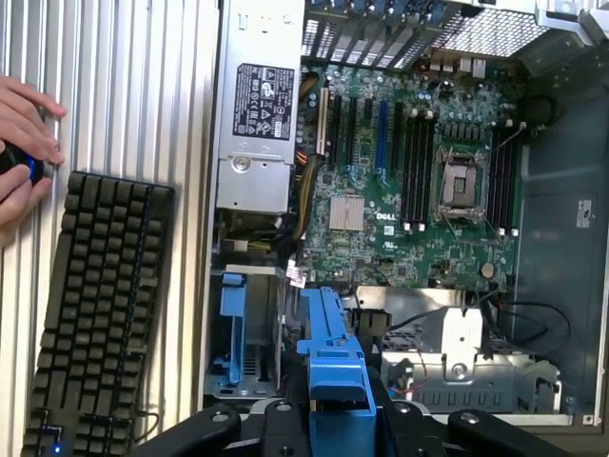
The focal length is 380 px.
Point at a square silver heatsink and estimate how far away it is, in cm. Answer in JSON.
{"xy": [347, 213], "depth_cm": 48.6}
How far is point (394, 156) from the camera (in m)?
0.492
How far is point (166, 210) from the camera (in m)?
0.463
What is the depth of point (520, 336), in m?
0.507
